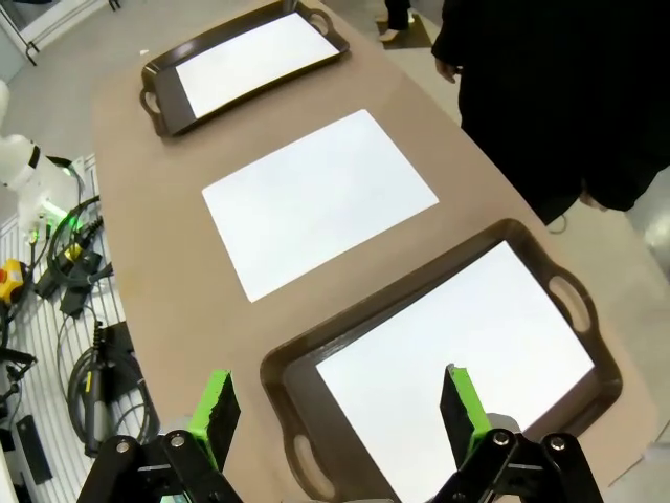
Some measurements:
- farther from camera (the point at [191, 339] vs the point at [132, 227]): the point at [132, 227]
- the point at [337, 277] z-depth: 48.9 cm
- distance between the point at [447, 248] and the point at [239, 225]: 29.4 cm
- the point at [239, 225] z-depth: 53.5 cm
- the point at [447, 248] distance from lens: 48.7 cm
